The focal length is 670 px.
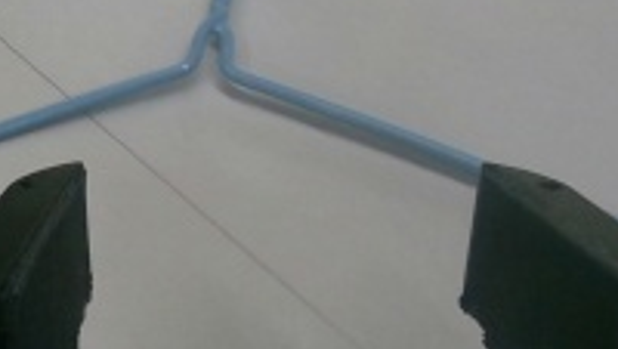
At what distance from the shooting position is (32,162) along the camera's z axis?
0.615 feet

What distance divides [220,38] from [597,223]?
0.481 ft

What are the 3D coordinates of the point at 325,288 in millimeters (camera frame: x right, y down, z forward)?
(4, 29, 175)

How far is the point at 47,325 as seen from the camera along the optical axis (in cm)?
7.4

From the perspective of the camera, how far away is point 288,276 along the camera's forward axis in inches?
6.94

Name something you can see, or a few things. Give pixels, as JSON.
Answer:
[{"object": "hanger", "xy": [230, 54]}]

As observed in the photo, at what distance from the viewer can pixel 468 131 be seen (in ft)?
0.659

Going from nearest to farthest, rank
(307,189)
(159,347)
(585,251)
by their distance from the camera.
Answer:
(585,251) → (159,347) → (307,189)

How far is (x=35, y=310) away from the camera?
70mm

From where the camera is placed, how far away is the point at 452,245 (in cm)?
18.3

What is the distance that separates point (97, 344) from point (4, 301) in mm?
108

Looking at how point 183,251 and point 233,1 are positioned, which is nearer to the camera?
point 183,251

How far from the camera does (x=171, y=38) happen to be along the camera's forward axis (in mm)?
213

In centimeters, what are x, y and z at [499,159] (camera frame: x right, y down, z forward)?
(5.2, -0.4, 19.7)

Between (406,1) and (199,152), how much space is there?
0.282 ft

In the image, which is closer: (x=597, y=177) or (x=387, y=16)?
(x=597, y=177)

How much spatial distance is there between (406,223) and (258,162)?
0.044m

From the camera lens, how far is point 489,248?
9.7 centimetres
